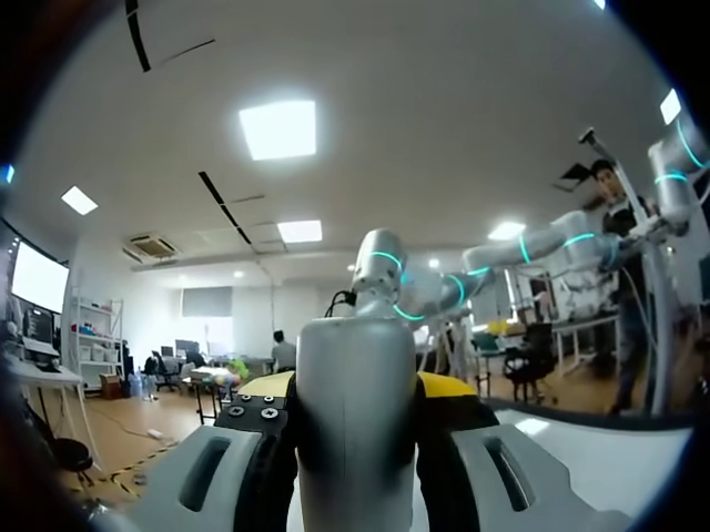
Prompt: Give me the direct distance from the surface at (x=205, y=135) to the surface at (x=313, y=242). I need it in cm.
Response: Around 248.2 cm.

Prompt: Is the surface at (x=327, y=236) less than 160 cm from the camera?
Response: No.

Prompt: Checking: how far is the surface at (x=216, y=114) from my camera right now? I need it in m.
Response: Around 1.221 m.

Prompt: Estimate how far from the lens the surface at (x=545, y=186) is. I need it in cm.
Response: Around 246.8 cm.

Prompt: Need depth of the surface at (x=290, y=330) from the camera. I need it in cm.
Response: Around 446.5 cm.

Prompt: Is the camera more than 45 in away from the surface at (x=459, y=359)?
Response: Yes.

